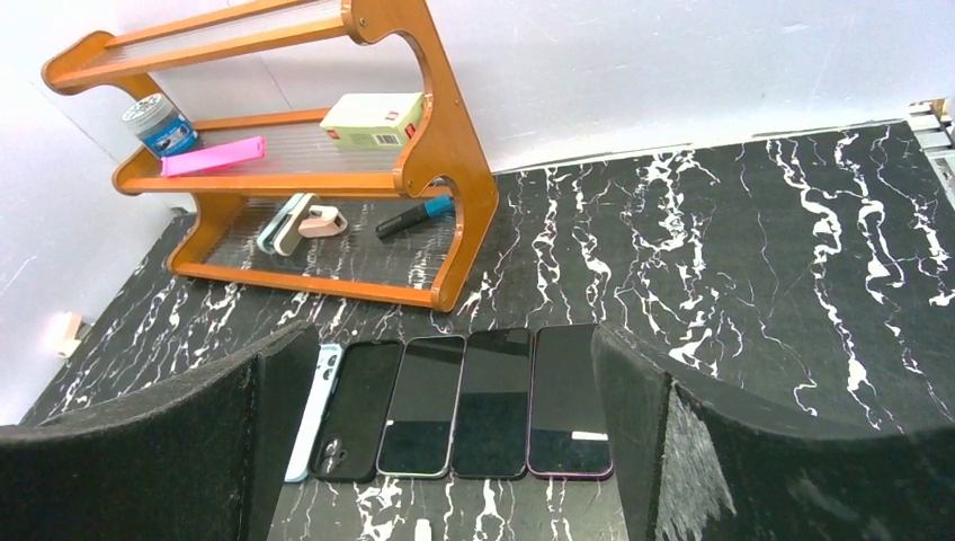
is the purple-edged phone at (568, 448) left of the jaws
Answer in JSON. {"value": false}
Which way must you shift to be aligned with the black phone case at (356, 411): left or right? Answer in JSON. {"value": "left"}
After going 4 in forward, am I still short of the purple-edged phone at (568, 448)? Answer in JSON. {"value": false}
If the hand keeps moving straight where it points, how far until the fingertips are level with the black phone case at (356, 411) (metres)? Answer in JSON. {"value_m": 0.134}
